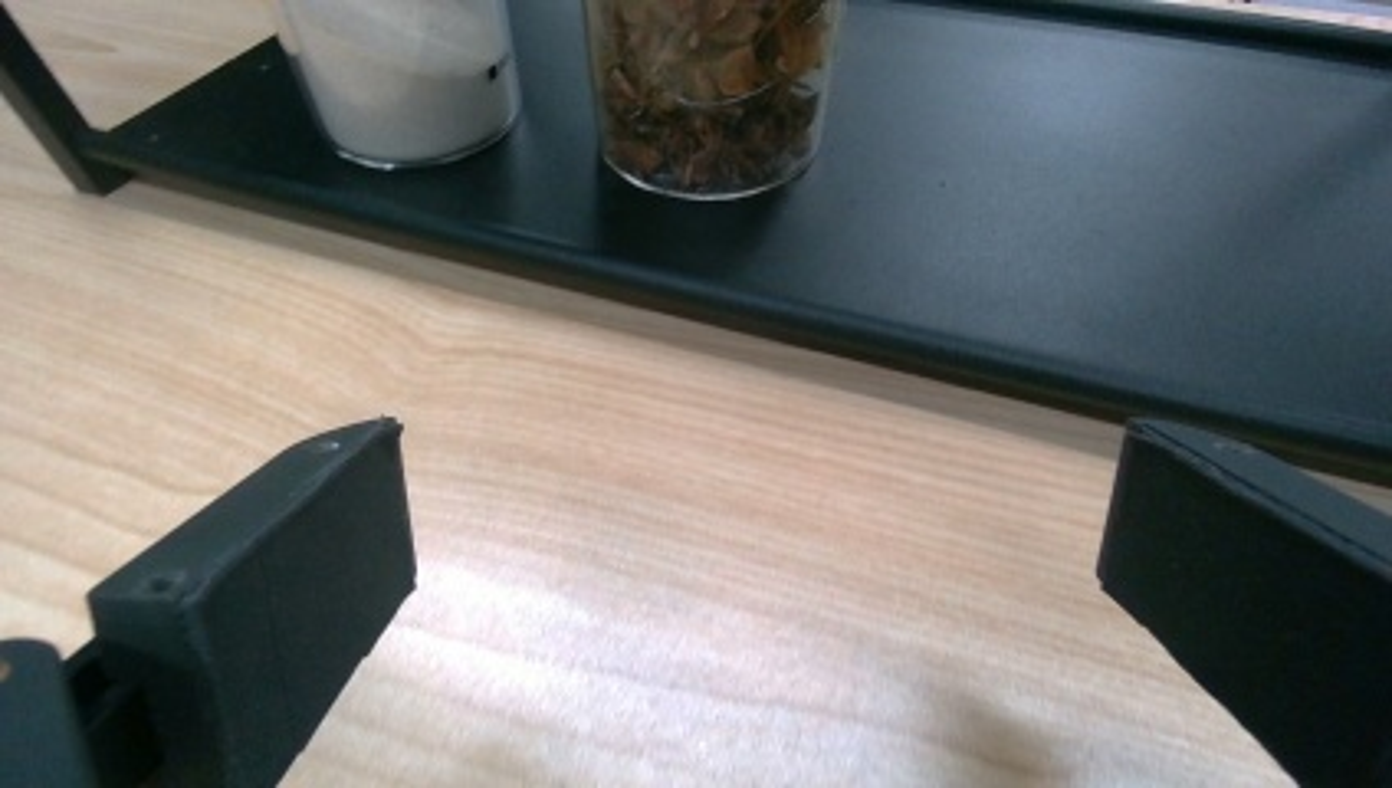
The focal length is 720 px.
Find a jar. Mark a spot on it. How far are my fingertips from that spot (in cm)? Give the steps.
Where the fingertips would meet: at (751, 435), depth ≈ 11.2 cm
Jar: at (402, 67), depth ≈ 17.7 cm
Ahead = object depth − fingertip depth = 17.7 − 11.2 = 6.5 cm
Right of the fingertips ≈ -8.2 cm
Down from the fingertips ≈ -8.8 cm
Straight-line distance = √(ahead² + right² + down²) = √(6.5² + (-8.2)² + (-8.8)²) = 13.7 cm
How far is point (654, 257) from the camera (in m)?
0.170
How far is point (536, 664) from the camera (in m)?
0.117
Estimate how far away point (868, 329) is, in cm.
15.2
